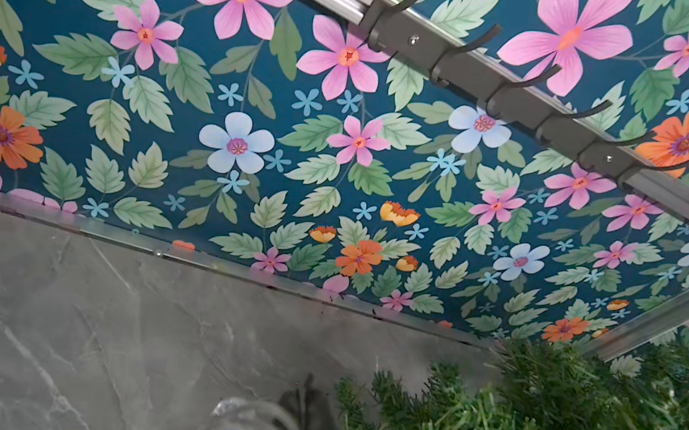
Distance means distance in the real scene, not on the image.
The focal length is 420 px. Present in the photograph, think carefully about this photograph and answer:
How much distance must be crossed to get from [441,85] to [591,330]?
70.9cm

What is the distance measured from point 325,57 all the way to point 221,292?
1.093 ft

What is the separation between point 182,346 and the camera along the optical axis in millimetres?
502

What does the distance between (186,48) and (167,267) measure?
0.924ft

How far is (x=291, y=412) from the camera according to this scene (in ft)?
0.290

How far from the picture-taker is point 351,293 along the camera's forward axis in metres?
0.736

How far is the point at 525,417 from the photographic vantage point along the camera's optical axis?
30.8cm

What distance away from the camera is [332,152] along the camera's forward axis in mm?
519

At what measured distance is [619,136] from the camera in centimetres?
55.0

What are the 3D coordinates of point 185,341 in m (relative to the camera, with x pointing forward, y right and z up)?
(0.508, -0.197, -0.143)

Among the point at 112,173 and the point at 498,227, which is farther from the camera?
the point at 498,227

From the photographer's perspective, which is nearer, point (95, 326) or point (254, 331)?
point (95, 326)

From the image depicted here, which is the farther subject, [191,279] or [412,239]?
[412,239]

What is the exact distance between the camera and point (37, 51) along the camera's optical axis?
1.250 ft

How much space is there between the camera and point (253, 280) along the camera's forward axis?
2.034ft

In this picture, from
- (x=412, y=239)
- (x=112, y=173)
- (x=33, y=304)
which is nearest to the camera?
(x=33, y=304)

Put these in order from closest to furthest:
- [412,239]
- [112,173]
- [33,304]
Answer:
[33,304] → [112,173] → [412,239]

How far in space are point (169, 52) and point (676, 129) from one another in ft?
2.014

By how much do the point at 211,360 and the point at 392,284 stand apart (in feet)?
1.084

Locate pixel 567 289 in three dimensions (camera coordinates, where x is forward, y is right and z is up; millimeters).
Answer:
(807, 401, -123)

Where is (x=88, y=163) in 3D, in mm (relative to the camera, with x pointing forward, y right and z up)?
(479, -313, 59)

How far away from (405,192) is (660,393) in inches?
14.35

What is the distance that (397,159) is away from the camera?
0.541m
